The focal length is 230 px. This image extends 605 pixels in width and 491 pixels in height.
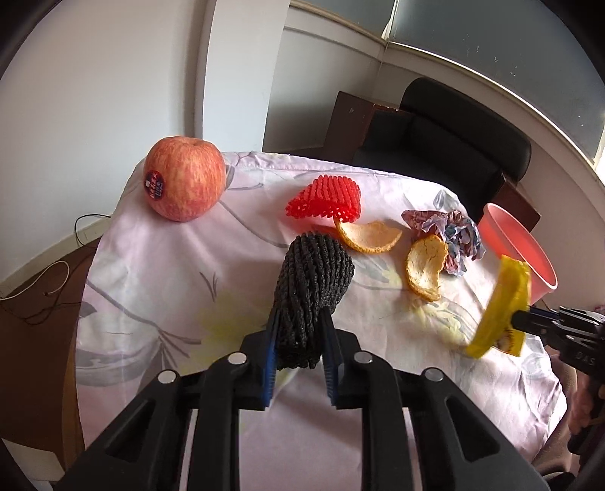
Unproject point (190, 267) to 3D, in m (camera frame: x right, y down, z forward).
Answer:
(-0.086, 0.008, 0.168)

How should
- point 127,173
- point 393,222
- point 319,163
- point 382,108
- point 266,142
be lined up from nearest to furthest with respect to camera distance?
point 393,222 < point 319,163 < point 127,173 < point 382,108 < point 266,142

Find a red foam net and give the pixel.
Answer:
(327, 198)

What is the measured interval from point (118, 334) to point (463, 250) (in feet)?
1.19

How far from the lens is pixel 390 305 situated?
7.31 inches

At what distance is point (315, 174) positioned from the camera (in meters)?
0.29

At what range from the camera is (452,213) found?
0.913 ft

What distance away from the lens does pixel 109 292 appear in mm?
127

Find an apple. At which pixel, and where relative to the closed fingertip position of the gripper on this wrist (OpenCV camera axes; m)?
(183, 178), offset (-0.093, -0.097, 0.032)

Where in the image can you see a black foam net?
[312, 280]

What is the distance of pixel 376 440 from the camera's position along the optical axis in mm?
42

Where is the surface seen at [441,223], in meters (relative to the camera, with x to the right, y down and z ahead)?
(0.146, -0.034, 0.208)

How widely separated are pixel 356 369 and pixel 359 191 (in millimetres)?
212

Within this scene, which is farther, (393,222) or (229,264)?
(393,222)

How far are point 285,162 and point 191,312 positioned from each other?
220 millimetres

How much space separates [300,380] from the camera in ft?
0.42

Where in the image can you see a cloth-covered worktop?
(151,264)

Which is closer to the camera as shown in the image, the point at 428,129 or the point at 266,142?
the point at 428,129

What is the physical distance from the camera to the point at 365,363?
74 millimetres

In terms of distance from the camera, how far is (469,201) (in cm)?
78.1

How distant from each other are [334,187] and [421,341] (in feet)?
0.54
